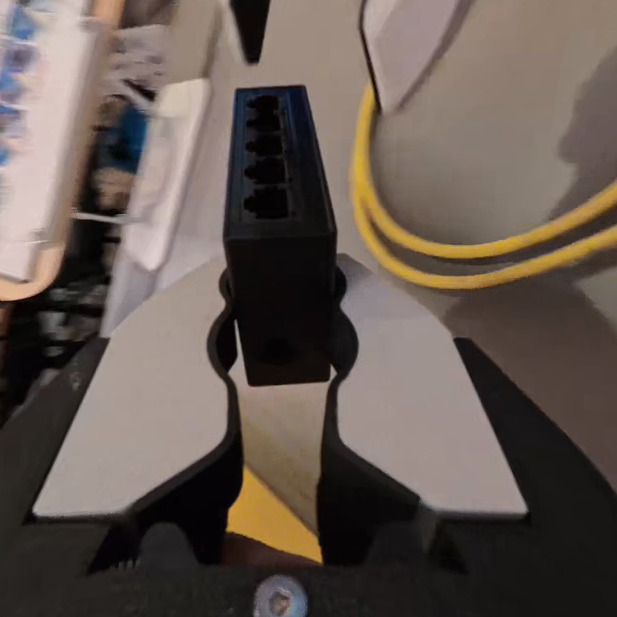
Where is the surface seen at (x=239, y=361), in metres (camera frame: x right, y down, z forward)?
(-0.057, 0.040, 0.355)

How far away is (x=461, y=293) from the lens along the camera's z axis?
0.213 meters

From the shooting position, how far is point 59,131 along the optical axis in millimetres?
387

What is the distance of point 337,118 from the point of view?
0.983ft

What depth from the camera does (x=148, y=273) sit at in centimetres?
54.6

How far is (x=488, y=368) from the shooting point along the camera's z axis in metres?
0.088

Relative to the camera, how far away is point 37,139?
1.304ft

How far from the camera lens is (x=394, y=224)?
0.238 m

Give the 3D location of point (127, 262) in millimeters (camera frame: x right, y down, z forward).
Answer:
(-259, -68, 618)

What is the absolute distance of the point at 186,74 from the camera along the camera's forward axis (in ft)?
1.765

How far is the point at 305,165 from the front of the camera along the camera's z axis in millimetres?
109

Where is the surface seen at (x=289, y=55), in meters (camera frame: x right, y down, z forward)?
(-0.017, -0.209, 0.359)
